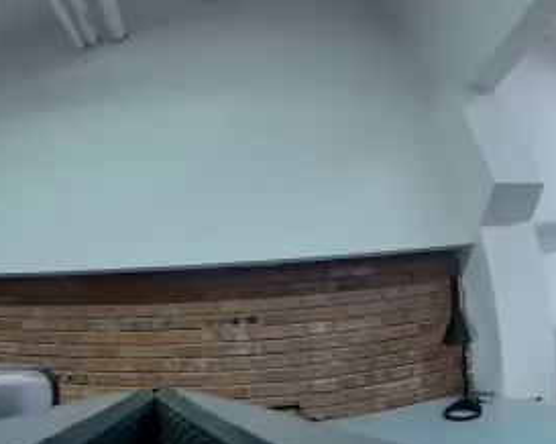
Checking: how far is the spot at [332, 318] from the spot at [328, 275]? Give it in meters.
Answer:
about 0.2 m
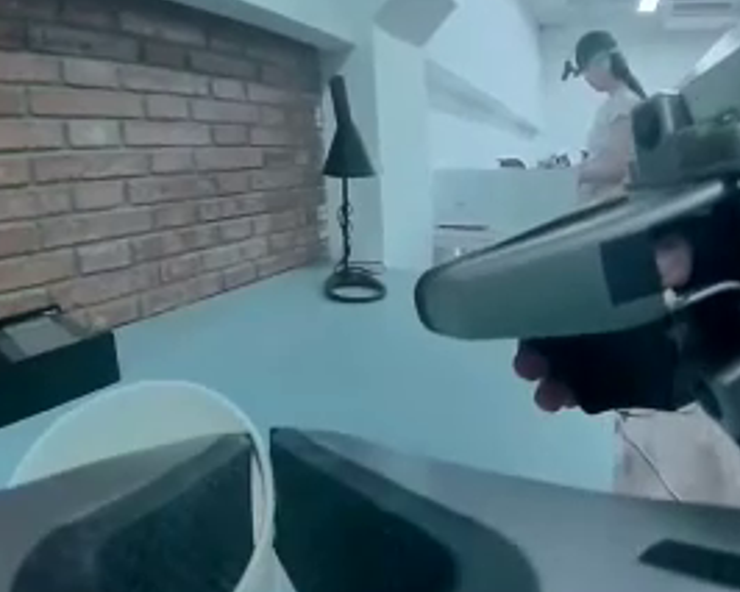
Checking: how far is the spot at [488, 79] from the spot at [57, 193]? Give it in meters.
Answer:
about 2.6 m
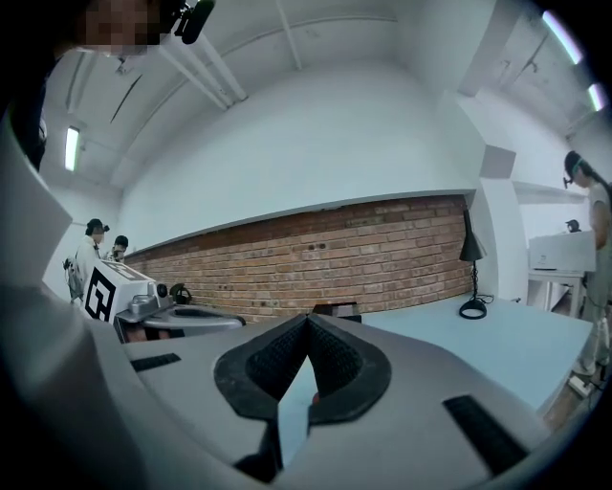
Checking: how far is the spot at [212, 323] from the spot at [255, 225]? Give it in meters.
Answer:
about 1.0 m
